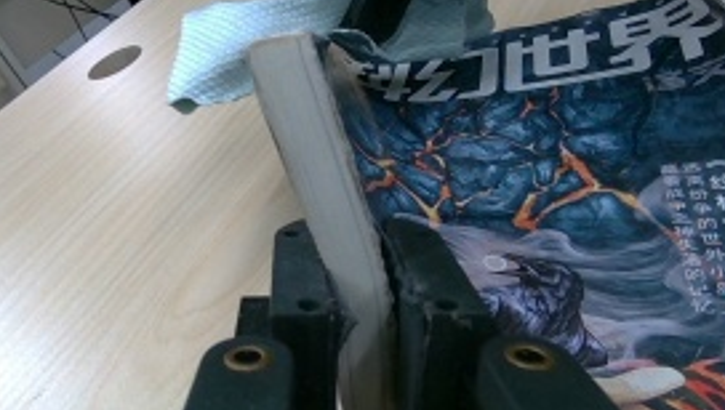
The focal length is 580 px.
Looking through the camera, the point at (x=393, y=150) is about 24.7 cm away.
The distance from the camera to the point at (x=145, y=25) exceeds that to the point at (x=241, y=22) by 28.5 cm.
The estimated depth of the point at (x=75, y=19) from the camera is 198.8 cm.
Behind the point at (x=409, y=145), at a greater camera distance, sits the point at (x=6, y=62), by 154.5 cm.
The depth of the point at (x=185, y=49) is 22.4 cm.
